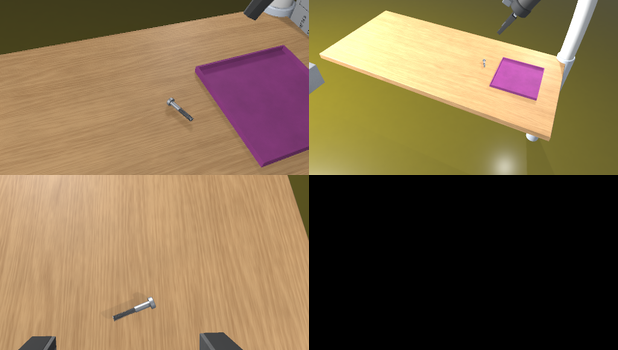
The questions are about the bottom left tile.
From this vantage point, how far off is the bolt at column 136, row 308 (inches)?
Approximately 12.3 in.
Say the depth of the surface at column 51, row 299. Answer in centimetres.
Approximately 32.4 cm.
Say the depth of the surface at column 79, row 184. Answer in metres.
Approximately 0.392 m.
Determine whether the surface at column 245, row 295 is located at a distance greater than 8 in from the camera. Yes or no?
Yes.
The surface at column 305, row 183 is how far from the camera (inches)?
Approximately 51.2 in.
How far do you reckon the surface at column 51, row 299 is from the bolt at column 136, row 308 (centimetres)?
Approximately 11.6 cm.
